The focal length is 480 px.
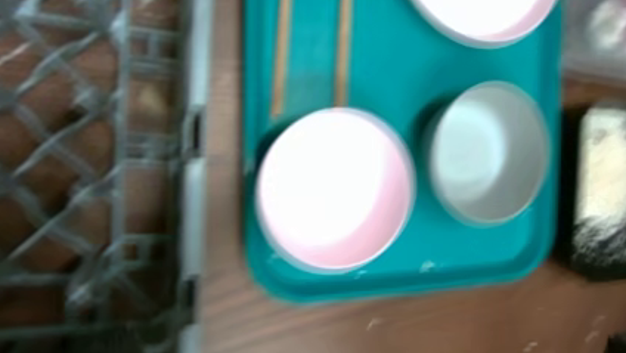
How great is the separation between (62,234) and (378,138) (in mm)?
231

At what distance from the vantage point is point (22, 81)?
334 mm

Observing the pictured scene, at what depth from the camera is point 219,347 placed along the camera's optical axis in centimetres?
39.3

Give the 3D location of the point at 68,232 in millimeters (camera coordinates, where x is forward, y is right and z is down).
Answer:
(348, -164, 38)

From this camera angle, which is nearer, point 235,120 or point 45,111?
point 45,111

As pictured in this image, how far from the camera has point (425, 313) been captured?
0.44m

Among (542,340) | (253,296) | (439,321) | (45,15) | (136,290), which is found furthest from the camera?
(542,340)

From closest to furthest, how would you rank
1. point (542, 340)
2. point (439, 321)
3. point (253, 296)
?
point (253, 296) → point (439, 321) → point (542, 340)

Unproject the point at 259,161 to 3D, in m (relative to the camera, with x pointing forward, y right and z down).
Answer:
(0.382, -0.040, -0.011)

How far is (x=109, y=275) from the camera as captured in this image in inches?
13.89

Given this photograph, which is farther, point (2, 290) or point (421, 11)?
point (421, 11)

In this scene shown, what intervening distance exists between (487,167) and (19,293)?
383 millimetres

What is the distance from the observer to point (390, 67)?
411mm

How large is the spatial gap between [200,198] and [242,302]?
14.7cm

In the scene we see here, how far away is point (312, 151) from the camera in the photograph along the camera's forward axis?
0.37 m

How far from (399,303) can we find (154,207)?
0.23 m

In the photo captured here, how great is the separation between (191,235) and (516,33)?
0.34 m

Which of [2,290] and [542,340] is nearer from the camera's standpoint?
[2,290]

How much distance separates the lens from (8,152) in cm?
33.6

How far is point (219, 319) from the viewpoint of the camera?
0.39 meters

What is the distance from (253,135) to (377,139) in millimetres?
94

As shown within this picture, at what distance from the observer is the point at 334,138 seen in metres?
0.37

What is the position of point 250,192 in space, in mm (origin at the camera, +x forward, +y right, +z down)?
(382, -47, 13)
